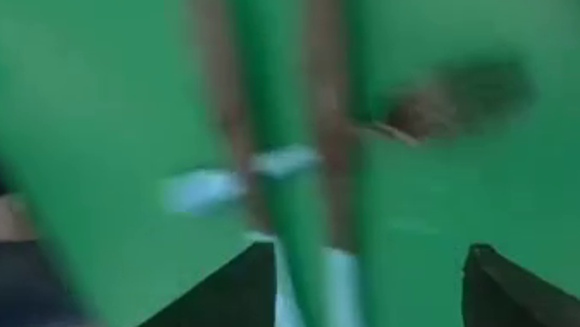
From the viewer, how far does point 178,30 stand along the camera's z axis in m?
0.25

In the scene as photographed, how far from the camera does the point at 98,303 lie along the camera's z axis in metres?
0.30

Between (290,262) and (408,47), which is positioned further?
(290,262)

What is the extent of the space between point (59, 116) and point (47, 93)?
0.043 ft

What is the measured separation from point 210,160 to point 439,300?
0.379 feet

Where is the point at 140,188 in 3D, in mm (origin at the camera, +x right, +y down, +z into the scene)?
(-73, 12, 275)

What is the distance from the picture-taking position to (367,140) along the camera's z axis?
22.1 centimetres

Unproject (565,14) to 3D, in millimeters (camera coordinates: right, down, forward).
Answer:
(93, -50, 182)

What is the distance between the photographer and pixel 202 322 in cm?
7.0

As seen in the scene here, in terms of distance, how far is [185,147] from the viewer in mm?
258

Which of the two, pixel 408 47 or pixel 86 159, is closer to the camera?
pixel 408 47

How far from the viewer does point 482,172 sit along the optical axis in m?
0.20

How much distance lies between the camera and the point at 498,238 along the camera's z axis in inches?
8.06

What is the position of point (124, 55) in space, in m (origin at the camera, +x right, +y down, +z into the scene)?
(-0.077, -0.050, 0.264)

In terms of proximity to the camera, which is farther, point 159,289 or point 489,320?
point 159,289

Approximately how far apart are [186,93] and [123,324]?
0.428 ft

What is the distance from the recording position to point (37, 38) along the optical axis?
28.7 centimetres

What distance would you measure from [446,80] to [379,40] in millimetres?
32

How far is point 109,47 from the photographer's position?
0.876 feet

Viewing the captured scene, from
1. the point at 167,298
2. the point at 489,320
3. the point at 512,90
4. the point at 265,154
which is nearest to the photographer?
the point at 489,320

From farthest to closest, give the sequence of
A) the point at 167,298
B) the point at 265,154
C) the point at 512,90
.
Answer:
the point at 167,298
the point at 265,154
the point at 512,90

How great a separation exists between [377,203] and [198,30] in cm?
10.6

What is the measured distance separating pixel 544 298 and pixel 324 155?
150 mm
